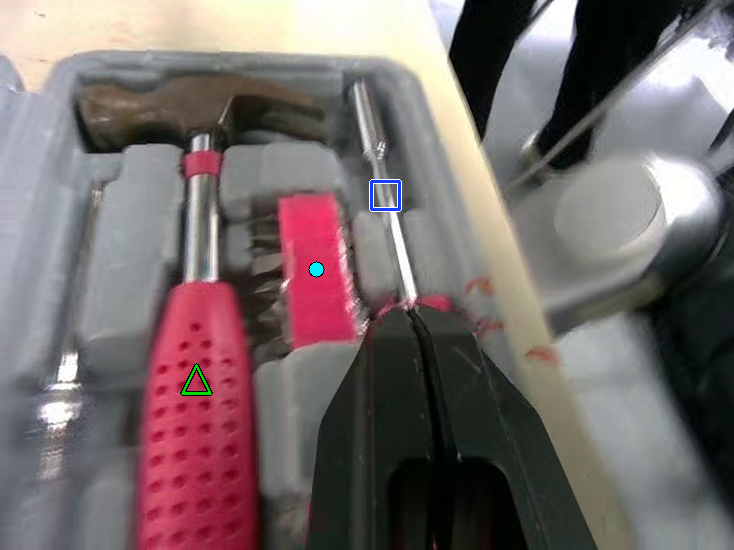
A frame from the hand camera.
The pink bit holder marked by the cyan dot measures 1.7 cm across.
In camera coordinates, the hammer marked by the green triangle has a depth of 9.5 cm.
